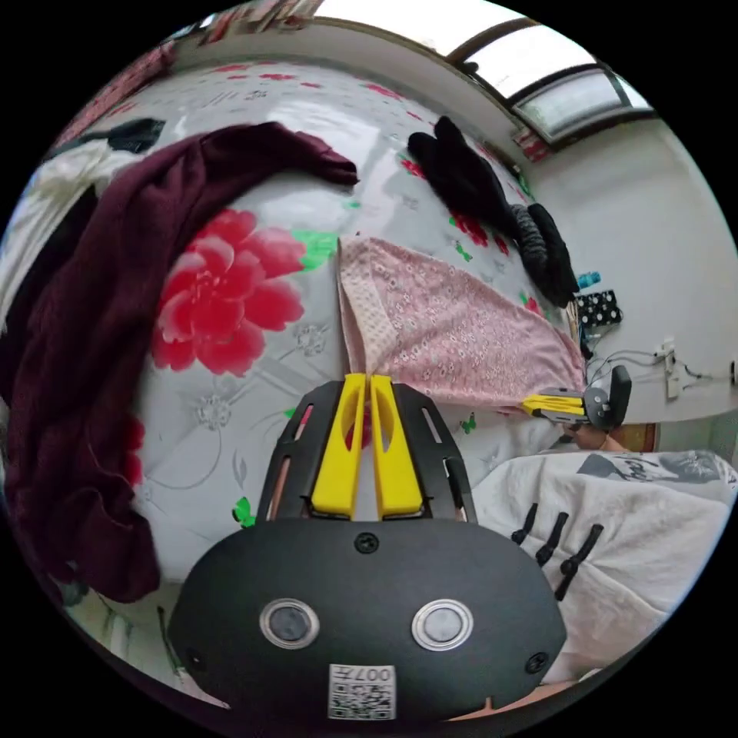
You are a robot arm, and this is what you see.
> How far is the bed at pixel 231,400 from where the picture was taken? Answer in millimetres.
176 mm
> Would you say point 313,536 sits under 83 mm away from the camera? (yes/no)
yes
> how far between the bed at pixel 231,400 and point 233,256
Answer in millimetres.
156 mm
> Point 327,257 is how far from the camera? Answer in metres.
0.238 m
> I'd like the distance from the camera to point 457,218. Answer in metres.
0.405 m
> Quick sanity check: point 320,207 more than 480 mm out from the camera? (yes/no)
no
